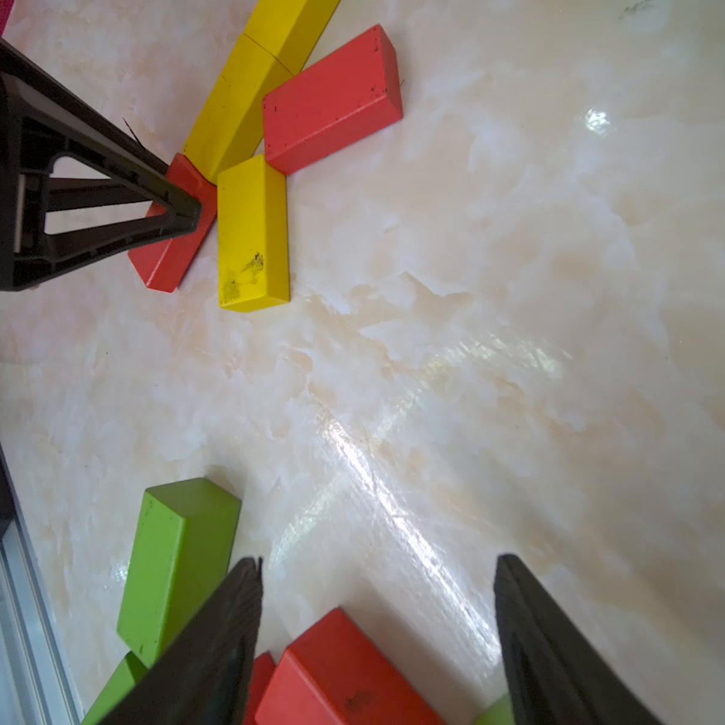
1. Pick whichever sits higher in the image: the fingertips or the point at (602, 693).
the fingertips
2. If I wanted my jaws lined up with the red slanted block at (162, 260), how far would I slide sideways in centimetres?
left: 11.0 cm
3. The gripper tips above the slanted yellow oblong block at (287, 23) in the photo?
no
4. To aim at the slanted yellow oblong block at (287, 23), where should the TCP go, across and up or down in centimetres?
left: 4.0 cm and up: 12.8 cm
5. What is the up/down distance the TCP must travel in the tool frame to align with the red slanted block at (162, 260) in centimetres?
up: 3.3 cm
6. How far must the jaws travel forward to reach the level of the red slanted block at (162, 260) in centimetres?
approx. 14.1 cm
